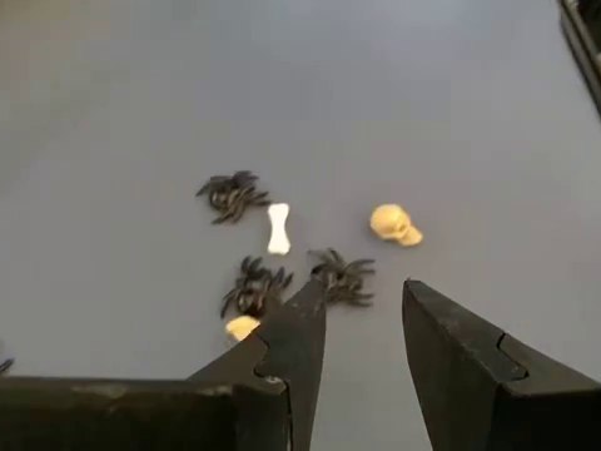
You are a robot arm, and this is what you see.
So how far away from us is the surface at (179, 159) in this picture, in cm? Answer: 20.4 centimeters
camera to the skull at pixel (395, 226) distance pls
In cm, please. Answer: 18.3 centimeters
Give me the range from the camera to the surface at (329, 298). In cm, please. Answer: 17.0 centimeters
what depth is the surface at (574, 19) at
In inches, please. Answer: 12.8 inches
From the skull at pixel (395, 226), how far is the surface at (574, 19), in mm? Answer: 287 millimeters
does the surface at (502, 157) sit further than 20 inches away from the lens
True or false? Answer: false
